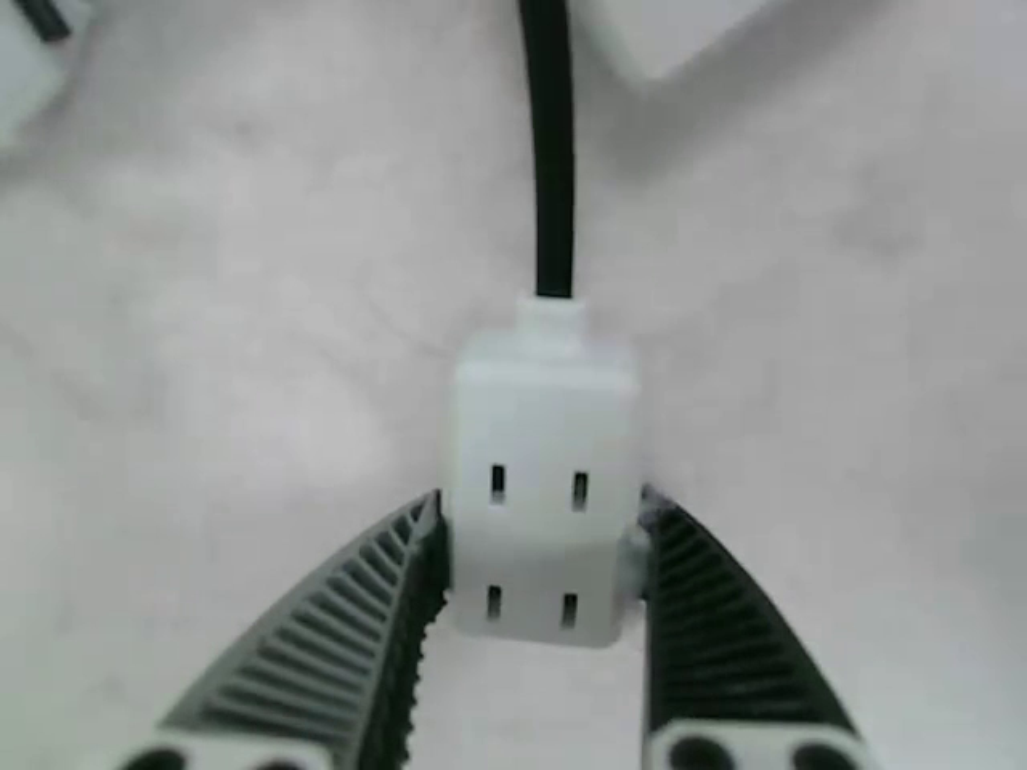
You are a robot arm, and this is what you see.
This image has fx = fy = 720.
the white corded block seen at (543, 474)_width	2.7 cm
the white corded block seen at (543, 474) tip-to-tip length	5.3 cm
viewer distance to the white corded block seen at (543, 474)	10.5 cm
